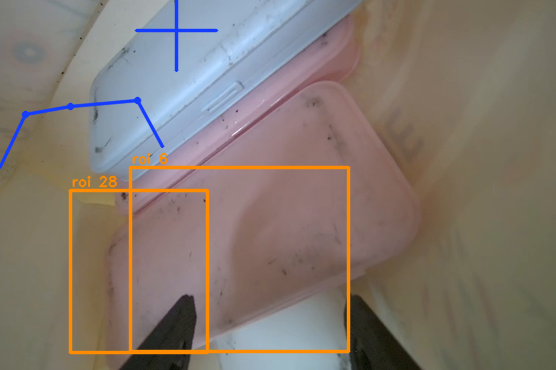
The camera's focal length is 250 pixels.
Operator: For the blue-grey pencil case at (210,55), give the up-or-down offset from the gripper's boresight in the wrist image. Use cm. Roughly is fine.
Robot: up by 8
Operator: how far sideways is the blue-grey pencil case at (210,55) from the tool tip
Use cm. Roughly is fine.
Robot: left by 3
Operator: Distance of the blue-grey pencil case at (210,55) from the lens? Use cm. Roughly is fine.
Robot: 12
